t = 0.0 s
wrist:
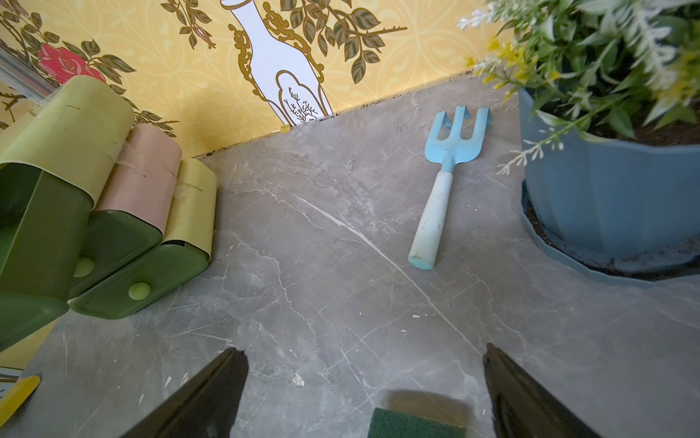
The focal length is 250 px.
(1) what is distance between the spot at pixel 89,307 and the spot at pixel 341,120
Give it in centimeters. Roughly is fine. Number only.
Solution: 48
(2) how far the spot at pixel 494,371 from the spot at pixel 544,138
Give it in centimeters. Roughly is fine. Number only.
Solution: 12
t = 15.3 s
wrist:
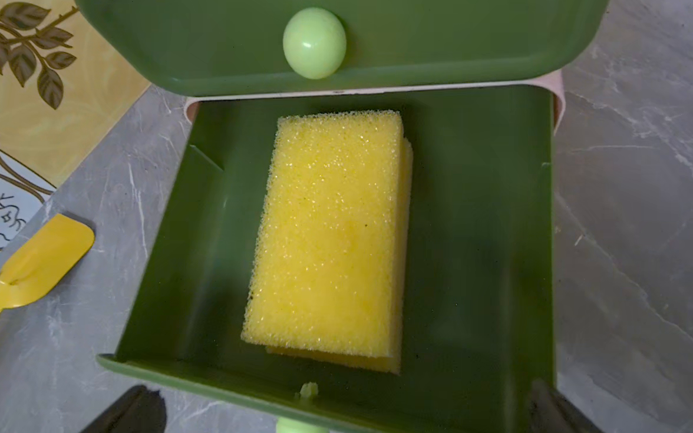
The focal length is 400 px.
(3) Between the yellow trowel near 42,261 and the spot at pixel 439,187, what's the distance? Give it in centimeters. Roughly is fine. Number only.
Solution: 36
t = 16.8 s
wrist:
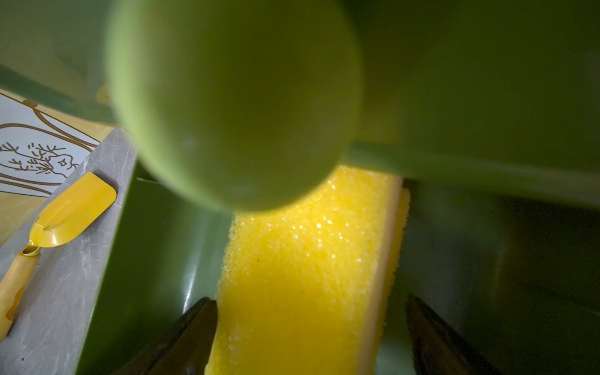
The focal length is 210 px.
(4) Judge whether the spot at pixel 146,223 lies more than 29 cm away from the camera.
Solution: no
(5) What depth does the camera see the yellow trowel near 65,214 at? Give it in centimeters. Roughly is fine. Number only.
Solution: 25
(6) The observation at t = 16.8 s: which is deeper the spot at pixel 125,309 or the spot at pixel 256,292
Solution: spot at pixel 125,309
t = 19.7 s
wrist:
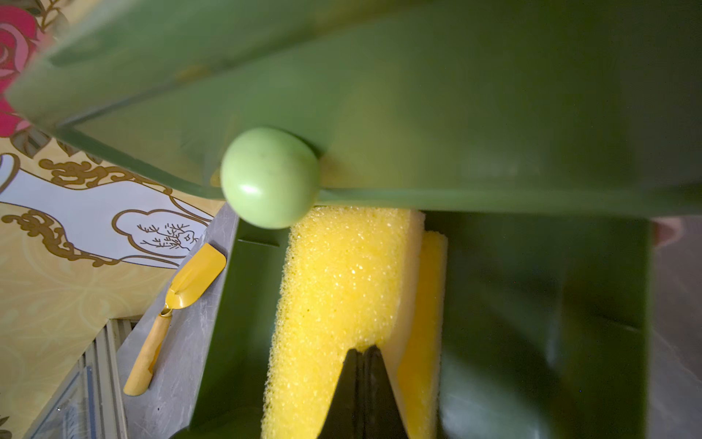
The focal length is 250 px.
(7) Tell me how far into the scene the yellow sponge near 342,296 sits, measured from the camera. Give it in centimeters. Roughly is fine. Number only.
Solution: 11
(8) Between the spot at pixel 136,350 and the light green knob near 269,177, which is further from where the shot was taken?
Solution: spot at pixel 136,350
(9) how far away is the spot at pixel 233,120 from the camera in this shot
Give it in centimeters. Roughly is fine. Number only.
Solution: 6
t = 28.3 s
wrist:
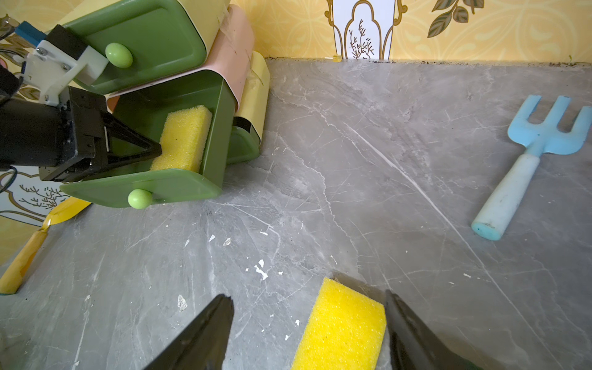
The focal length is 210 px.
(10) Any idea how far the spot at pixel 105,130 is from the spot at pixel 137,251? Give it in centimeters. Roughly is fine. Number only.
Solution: 22
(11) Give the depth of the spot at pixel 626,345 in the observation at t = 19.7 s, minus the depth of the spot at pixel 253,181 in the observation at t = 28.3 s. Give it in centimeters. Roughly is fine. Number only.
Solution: -28
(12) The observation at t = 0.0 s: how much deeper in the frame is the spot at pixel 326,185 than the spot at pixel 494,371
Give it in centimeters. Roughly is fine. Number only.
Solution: 30
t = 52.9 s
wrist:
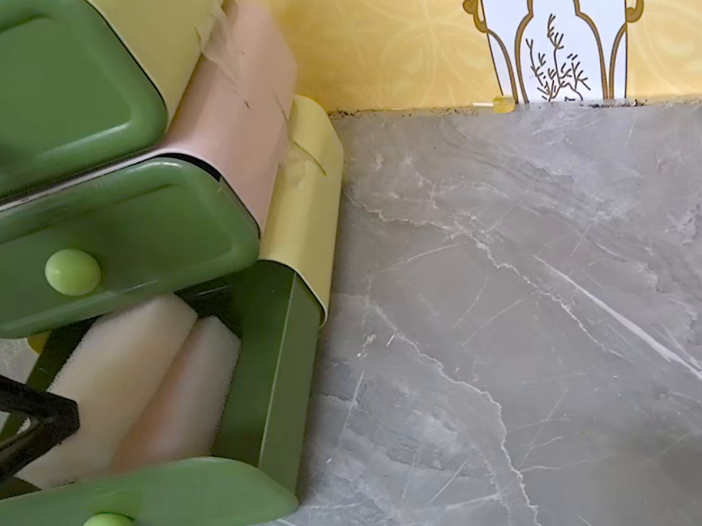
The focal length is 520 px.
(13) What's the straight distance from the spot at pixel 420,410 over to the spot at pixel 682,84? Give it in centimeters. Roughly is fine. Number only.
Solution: 35
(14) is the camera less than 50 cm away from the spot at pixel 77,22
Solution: yes
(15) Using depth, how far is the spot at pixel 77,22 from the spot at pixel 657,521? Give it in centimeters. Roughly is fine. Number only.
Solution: 32
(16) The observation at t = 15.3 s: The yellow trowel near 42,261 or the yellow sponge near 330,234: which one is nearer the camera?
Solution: yellow sponge
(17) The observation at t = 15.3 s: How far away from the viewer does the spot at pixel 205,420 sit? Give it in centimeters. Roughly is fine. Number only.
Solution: 30
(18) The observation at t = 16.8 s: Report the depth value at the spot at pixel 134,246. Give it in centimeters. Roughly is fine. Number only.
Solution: 12
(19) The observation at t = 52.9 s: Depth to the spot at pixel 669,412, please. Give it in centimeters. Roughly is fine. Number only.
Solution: 24
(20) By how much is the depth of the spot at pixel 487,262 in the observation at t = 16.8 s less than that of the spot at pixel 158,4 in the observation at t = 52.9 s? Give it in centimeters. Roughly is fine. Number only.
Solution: 21
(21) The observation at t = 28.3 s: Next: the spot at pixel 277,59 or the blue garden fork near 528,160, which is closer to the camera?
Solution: blue garden fork near 528,160
